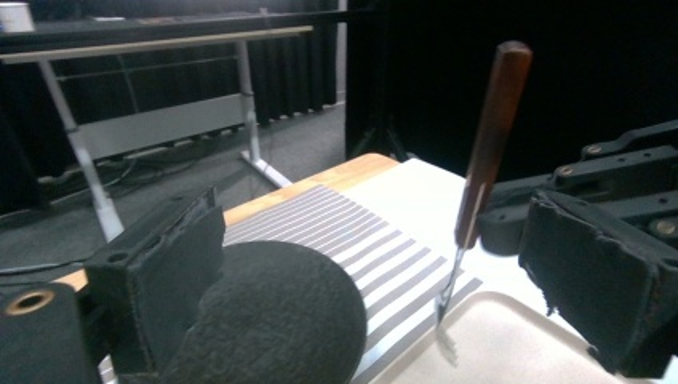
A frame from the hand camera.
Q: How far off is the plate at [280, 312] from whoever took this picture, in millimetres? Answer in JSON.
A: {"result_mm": 330}
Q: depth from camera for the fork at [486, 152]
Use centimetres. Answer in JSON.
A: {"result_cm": 14.9}
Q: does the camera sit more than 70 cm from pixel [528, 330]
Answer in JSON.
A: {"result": false}
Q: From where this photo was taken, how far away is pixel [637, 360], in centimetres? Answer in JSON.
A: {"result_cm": 6.5}
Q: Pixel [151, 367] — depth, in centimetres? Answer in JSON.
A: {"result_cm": 6.6}
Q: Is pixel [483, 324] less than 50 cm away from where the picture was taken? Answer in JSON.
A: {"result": true}
